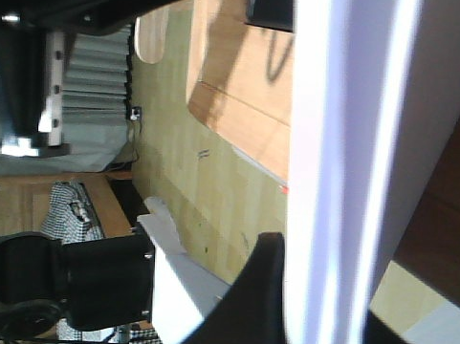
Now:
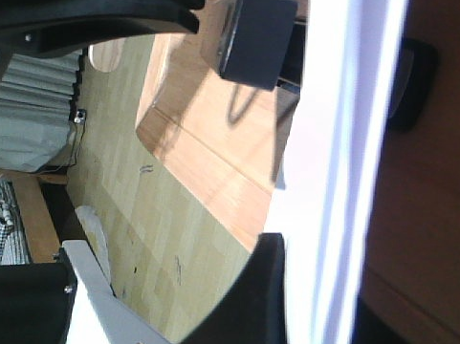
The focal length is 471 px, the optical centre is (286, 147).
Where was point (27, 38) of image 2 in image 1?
[86, 18]
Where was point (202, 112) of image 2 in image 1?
[243, 76]
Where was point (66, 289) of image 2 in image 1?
[146, 255]
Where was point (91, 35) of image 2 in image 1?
[139, 6]
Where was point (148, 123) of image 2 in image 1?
[197, 97]
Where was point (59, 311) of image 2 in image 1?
[143, 274]
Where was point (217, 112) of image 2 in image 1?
[257, 73]
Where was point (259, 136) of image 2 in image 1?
hidden
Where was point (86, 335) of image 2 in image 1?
[170, 294]
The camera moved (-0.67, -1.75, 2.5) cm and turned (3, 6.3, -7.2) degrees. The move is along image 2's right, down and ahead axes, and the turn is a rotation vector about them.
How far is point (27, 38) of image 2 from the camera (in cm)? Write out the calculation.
Same point in image 1: (86, 18)
Lens distortion: small
Without the rotation = (86, 18) rotated by (-3, -6.3, 7.2) degrees = (43, 10)
Shift in y = 10 - 38 = -28 px
Pixels from centre = 10 - 147 = -137 px
Depth = (focal length * move down - pixels from centre * move ahead) / shift = (471 * (-1.75) - (-137) * 2.5) / (-28) = (-824.25 - (-342.5)) / (-28) = -481.75 / (-28) = 17.2 cm
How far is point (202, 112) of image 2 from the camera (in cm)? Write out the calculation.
Same point in image 1: (243, 76)
Lens distortion: small
Without the rotation = (243, 76) rotated by (-3, -6.3, 7.2) degrees = (198, 92)
Shift in y = 92 - 112 = -20 px
Pixels from centre = 92 - 147 = -55 px
Depth = (focal length * move down - pixels from centre * move ahead) / shift = (471 * (-1.75) - (-55) * 2.5) / (-20) = (-824.25 - (-137.5)) / (-20) = -686.75 / (-20) = 34.3 cm
